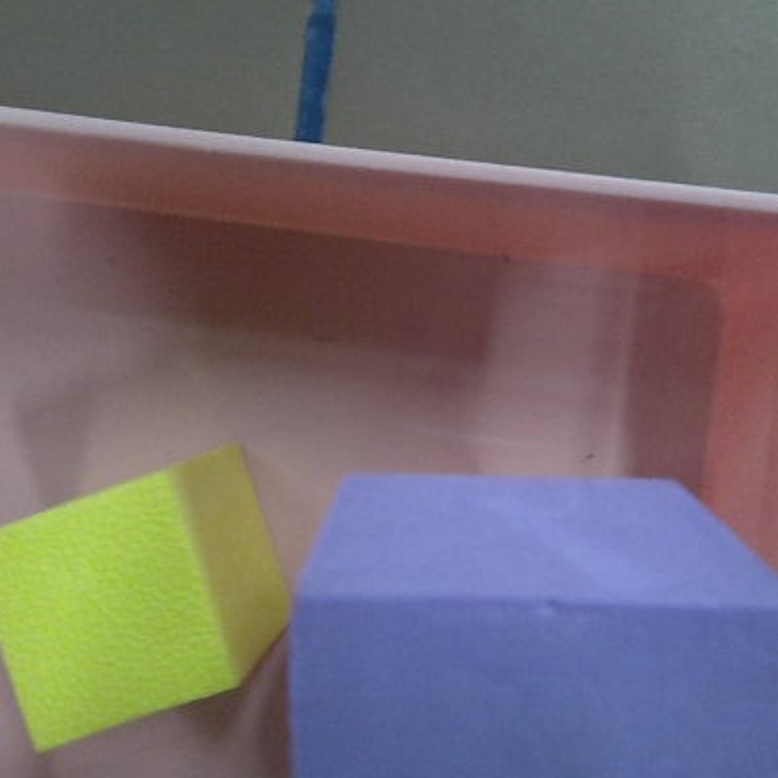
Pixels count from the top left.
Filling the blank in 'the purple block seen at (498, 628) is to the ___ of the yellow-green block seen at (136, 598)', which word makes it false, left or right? left
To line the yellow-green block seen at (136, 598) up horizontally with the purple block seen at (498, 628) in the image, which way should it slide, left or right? right
